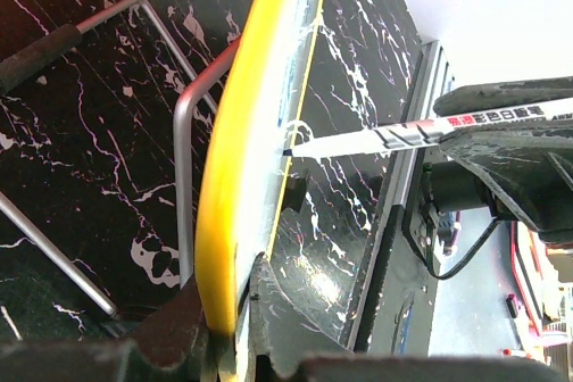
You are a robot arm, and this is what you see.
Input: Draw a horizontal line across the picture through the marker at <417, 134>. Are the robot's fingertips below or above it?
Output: Below.
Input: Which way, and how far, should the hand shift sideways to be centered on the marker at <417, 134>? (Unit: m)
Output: 0.070 to the right
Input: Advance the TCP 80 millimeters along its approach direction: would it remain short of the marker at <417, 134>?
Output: No.
